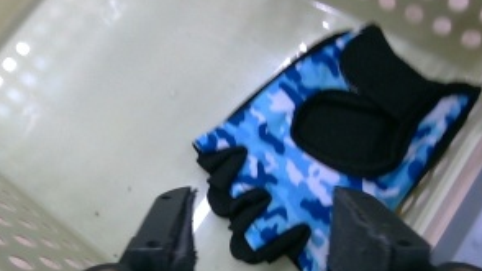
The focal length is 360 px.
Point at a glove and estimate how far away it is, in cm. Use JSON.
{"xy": [348, 124], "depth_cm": 16.9}
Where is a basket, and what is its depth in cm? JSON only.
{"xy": [59, 89], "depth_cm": 21.8}
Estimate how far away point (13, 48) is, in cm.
23.0
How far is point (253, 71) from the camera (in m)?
0.206
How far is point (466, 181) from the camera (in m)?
0.120
